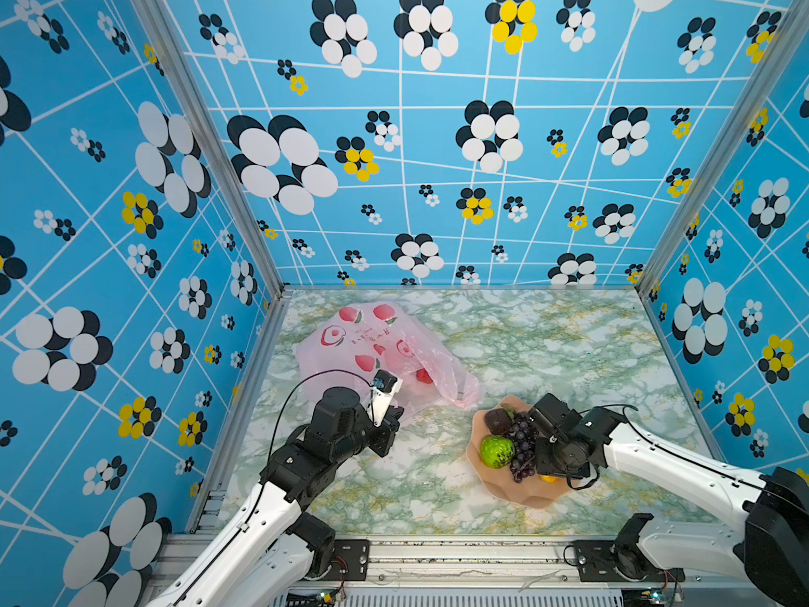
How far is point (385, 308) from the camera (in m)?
0.971
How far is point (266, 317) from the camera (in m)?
1.219
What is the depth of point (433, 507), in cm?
82.2
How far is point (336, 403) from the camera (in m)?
0.572
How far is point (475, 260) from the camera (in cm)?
120.3
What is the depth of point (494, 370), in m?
1.035
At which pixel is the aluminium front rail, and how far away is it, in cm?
(432, 576), 73.9 cm
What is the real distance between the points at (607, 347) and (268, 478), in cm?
91.6
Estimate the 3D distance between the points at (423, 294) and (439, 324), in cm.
12.9
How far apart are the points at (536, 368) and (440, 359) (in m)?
0.298
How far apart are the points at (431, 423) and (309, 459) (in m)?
0.427
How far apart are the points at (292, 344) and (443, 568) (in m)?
0.691
